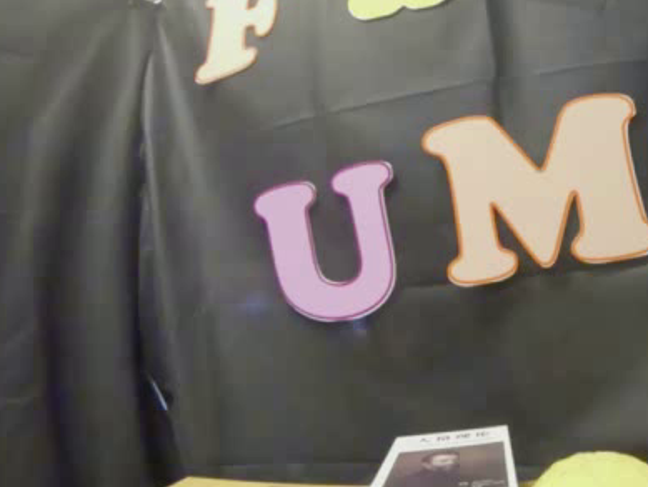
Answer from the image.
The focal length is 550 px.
nearer the camera? the point at (600, 382) or the point at (422, 165)
=> That's the point at (600, 382).
What depth would a depth sensor at the camera report for the point at (139, 357)? (Unit: millimetres)
=> About 1259 mm.
So how far away from us is the point at (90, 397) in this picture? (Unit: millimetres)
=> The camera is 1117 mm from the point at (90, 397).
how about the point at (337, 317), is it farther than 500 mm from the camera
True or false?
=> true
Depth to the point at (74, 129), please. (Unit: millimetres)
=> About 1278 mm from the camera.
Now find how far the point at (139, 357) is from the point at (90, 397). (Unit: millimetres)
=> roughly 180 mm
Can you tell how far the point at (215, 182) is from the camera? (Unit: millimetres)
=> Looks like 1296 mm.
